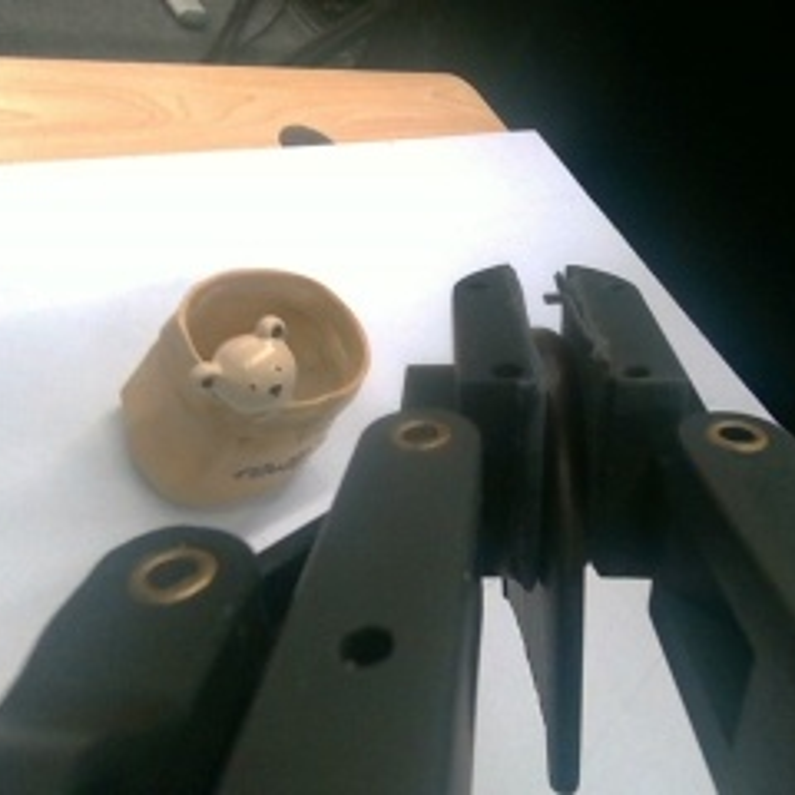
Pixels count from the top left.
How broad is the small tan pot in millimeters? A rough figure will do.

Close to 73 mm.

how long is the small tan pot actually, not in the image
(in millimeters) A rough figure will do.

105 mm.

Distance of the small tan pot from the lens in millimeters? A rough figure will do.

Looks like 271 mm.

